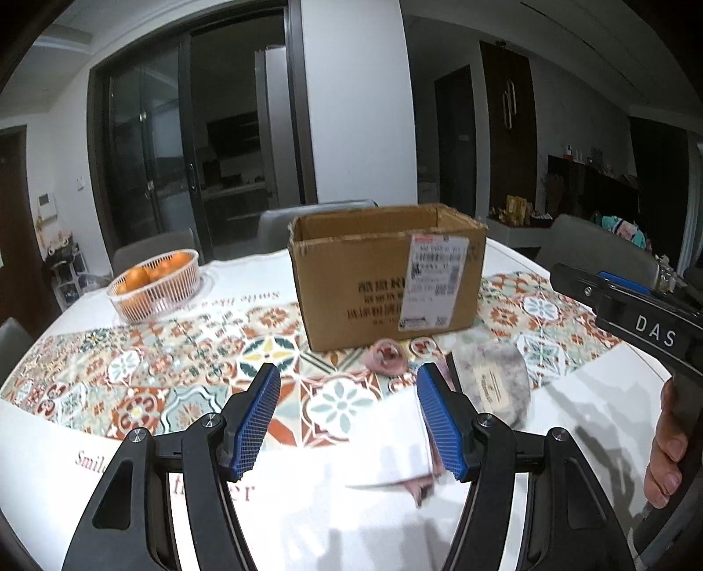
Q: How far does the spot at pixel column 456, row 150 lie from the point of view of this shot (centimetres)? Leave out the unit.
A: 274.9
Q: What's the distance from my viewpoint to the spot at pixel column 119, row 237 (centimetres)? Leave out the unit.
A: 141.2
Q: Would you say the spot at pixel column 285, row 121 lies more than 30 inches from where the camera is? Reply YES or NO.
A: YES
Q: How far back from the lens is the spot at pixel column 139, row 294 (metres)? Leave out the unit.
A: 0.419
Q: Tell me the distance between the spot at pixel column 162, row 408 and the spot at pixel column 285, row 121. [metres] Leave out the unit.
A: 1.580
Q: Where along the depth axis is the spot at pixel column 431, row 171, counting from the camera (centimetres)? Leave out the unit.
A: 333.2
